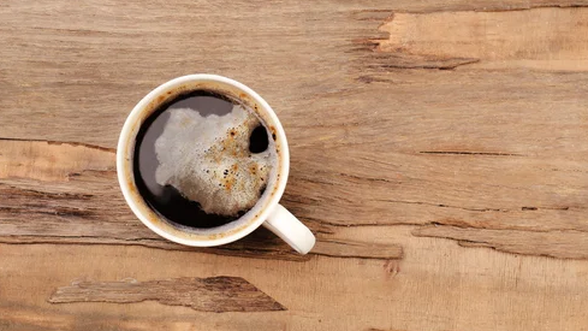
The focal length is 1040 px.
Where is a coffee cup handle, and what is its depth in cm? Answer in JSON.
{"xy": [290, 230], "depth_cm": 52.1}
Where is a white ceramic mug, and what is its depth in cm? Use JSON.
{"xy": [251, 217], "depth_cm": 54.3}
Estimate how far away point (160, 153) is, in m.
0.544
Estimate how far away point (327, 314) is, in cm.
57.0
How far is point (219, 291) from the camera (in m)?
0.568
